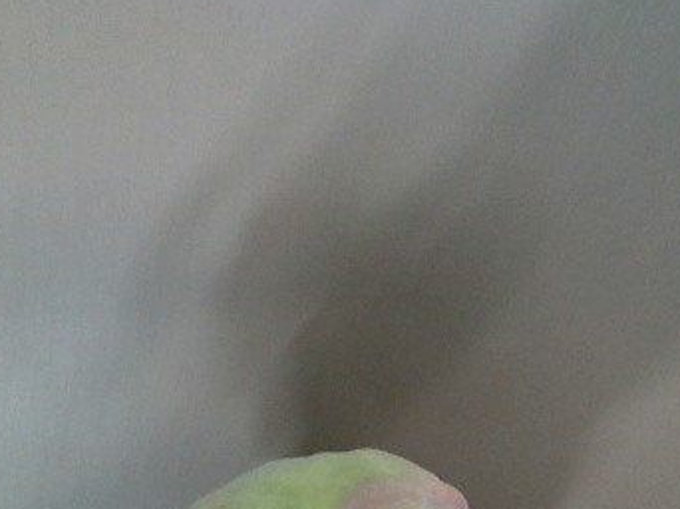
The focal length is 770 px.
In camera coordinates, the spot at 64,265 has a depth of 18.7 cm.
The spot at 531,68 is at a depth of 17.3 cm.
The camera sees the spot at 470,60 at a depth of 17.3 cm.
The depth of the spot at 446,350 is 18.8 cm.
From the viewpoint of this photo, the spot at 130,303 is 18.8 cm away.
